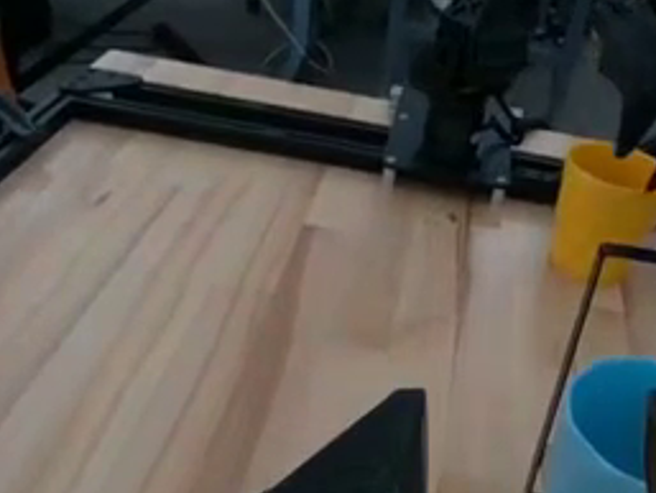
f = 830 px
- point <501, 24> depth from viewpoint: 71.9 centimeters.
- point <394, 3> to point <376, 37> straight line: 50.6 centimeters.
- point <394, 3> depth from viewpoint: 333.8 centimeters.
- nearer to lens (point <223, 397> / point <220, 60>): Point <223, 397>.
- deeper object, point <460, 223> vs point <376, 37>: Point <376, 37>.
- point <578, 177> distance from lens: 66.5 centimeters.
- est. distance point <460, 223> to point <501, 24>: 18.0 centimeters.
